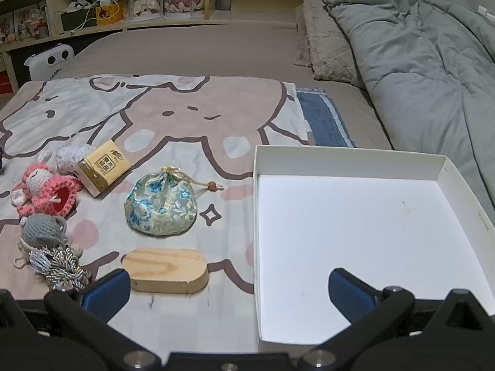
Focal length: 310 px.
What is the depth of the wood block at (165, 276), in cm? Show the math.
Physical size ≈ 4.8 cm
Endpoints: (165, 248), (165, 293)
Apparent size = 293 - 248 = 45 px
Depth = focal length · physical size / apparent size = 310 · 4.8 / 45 = 33.1 cm
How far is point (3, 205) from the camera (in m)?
0.373
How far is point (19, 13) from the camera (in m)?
1.060
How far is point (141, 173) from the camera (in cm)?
44.3
